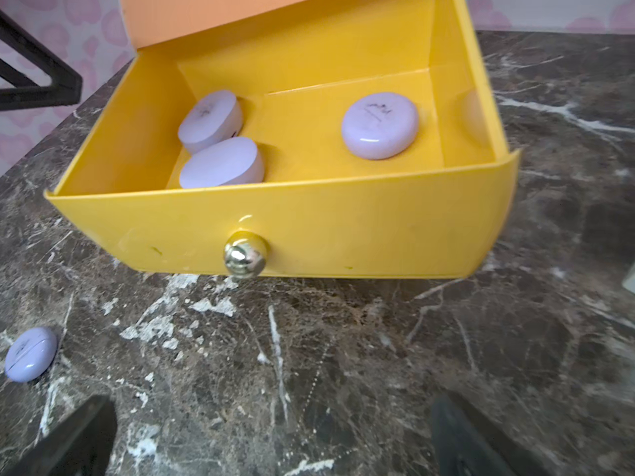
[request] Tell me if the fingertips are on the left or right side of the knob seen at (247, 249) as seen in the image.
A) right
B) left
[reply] A
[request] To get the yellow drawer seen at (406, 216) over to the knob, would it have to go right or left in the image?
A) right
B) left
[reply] B
